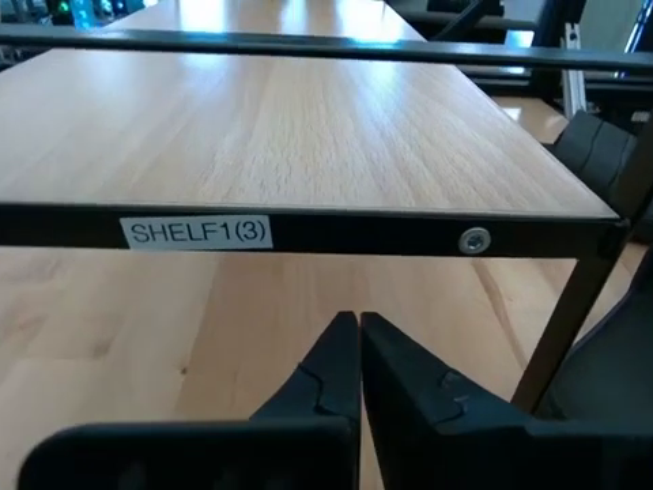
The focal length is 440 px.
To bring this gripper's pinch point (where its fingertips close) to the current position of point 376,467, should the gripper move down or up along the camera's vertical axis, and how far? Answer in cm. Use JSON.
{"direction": "down", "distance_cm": 8.2}

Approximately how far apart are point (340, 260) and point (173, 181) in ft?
0.76

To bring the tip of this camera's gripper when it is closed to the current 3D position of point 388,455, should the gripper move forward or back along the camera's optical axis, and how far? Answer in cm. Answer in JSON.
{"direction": "back", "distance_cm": 3.0}

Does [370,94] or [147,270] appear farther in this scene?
[147,270]

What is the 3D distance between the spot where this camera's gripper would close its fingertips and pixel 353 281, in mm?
197

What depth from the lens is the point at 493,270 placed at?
0.33 m

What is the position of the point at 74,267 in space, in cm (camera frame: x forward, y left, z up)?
(29.5, 17.2, -1.5)

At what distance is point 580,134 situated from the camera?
396 mm

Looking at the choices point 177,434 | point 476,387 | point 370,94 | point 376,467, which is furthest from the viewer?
point 376,467

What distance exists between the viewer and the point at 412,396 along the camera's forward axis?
0.07m

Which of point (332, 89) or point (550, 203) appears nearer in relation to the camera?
point (550, 203)

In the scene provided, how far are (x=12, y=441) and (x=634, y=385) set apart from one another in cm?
29.6

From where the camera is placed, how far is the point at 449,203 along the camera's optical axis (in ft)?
0.32

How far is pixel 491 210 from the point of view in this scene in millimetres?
96

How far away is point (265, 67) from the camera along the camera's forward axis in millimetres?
185

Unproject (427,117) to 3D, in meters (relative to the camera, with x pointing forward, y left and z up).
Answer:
(0.144, -0.033, 0.041)

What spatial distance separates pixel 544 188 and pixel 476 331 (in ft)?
0.61

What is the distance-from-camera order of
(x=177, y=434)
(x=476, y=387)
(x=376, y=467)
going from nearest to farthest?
(x=177, y=434) < (x=476, y=387) < (x=376, y=467)

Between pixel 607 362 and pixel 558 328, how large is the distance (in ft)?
0.45

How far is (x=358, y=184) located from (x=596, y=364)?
0.643 ft

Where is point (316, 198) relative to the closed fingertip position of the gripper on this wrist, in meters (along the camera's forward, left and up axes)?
(-0.015, 0.010, 0.030)

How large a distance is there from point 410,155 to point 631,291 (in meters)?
0.23

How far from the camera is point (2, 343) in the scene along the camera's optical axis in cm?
23.9

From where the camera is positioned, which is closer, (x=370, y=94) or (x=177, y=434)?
(x=177, y=434)

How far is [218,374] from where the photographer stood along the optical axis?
0.23m

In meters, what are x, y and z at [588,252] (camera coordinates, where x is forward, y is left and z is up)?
(0.101, -0.060, -0.002)

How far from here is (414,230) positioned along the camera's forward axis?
94 mm
